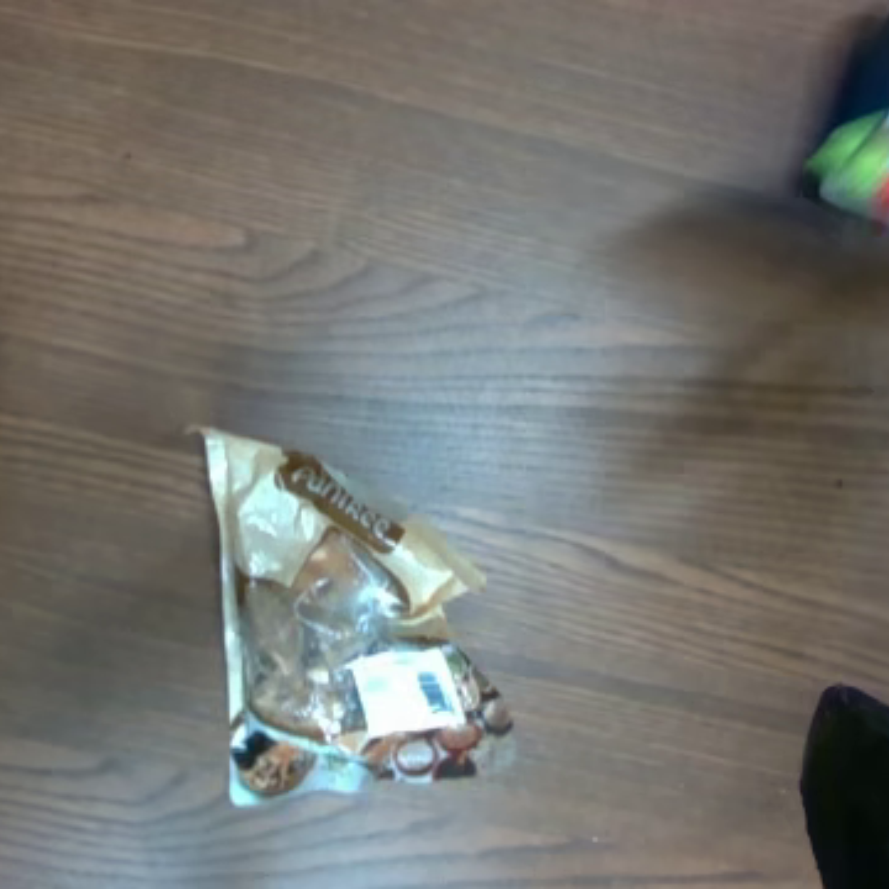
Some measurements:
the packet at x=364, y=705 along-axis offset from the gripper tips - 24.8cm
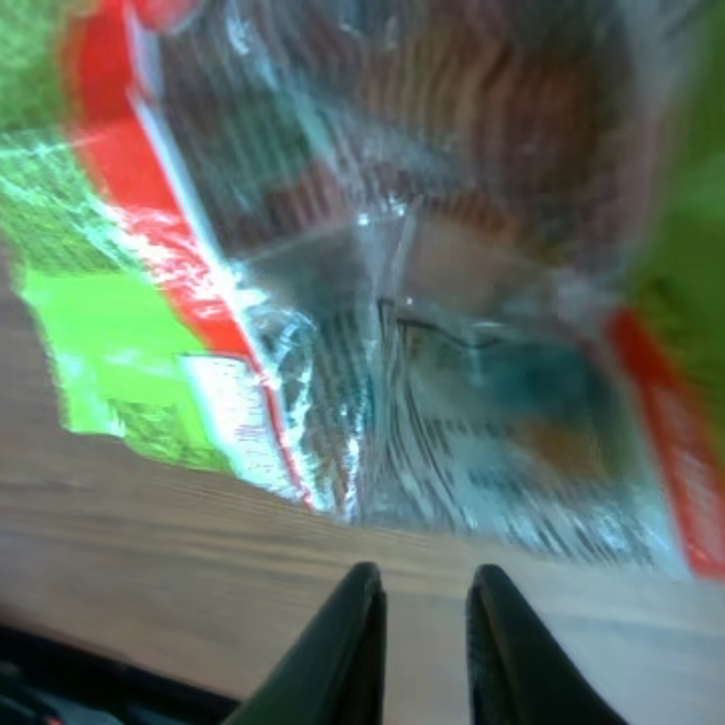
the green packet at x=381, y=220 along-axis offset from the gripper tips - 1.7cm
